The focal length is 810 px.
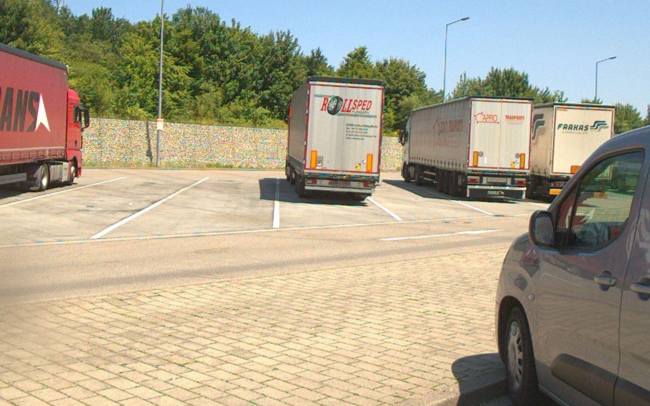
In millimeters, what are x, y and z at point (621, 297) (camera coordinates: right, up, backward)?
(1408, -424, -3928)

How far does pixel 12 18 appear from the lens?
4397 centimetres

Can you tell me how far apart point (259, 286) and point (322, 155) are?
17914mm

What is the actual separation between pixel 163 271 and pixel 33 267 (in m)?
1.89

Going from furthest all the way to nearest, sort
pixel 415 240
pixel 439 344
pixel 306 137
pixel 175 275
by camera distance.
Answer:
pixel 306 137, pixel 415 240, pixel 175 275, pixel 439 344

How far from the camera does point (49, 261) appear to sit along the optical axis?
11626 mm

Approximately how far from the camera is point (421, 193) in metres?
35.6

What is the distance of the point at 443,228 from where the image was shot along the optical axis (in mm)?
19650

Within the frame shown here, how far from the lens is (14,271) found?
34.8ft

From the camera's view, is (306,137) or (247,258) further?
(306,137)

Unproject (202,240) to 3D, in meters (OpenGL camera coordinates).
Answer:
(-2.37, -0.68, -15.51)

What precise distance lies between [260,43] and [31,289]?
54.1 metres

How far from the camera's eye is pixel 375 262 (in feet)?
36.6

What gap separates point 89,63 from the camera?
48.4m

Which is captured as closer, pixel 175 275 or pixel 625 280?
pixel 625 280

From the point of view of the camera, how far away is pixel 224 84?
56000 millimetres

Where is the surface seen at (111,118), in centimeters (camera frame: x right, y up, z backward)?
(-1268, 479, -4747)

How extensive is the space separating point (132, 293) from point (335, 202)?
1962cm

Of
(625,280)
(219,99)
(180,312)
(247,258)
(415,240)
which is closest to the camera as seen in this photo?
(625,280)

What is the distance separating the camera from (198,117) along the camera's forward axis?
174ft

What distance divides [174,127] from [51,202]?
27.6 m

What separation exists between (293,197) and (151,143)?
69.4 feet

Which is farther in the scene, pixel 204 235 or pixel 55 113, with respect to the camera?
pixel 55 113
